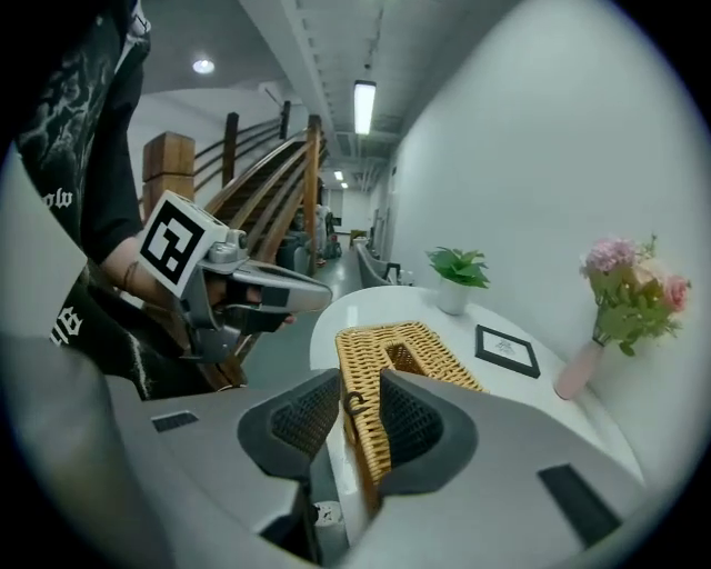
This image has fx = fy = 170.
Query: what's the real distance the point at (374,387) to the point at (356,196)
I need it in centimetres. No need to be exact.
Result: I get 464 cm.
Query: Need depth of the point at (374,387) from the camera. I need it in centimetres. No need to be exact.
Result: 14 cm or so.
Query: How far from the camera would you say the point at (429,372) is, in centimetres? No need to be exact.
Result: It's about 15 cm away.
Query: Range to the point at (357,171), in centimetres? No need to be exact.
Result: It's about 386 cm away.
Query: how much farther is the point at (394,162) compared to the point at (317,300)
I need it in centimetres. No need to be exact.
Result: The gap is 254 cm.
